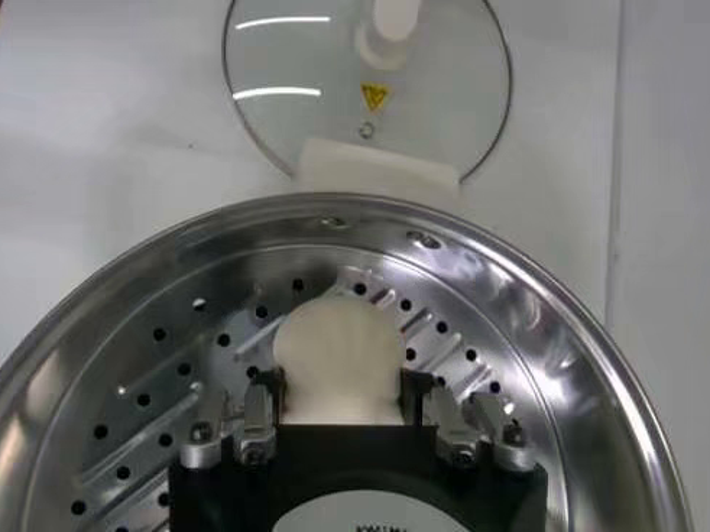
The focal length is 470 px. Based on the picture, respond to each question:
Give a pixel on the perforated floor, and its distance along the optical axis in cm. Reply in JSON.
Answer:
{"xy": [142, 418], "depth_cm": 23.2}

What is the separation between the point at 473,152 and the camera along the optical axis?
47.5cm

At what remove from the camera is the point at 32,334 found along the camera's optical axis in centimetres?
16.8

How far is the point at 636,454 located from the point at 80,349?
0.819ft

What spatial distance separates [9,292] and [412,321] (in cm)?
32.4

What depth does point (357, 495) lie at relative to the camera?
0.426ft

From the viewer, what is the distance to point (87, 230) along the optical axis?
38.2 centimetres

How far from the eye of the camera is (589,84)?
0.521m

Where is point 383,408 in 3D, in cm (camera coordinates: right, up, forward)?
(1.3, -6.8, 22.8)

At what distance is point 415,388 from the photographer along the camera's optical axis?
0.223 m

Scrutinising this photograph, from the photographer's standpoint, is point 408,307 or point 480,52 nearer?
point 408,307

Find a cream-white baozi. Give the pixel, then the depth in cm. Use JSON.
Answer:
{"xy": [340, 354], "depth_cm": 22.8}

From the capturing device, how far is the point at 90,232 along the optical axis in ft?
1.254

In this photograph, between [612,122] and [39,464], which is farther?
[612,122]

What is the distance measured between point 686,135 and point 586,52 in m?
0.139

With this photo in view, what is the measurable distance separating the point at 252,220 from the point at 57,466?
6.10 inches

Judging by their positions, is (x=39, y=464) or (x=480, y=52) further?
(x=480, y=52)

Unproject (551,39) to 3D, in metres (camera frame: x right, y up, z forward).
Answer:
(0.209, 0.242, 0.521)

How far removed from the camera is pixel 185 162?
0.411 m
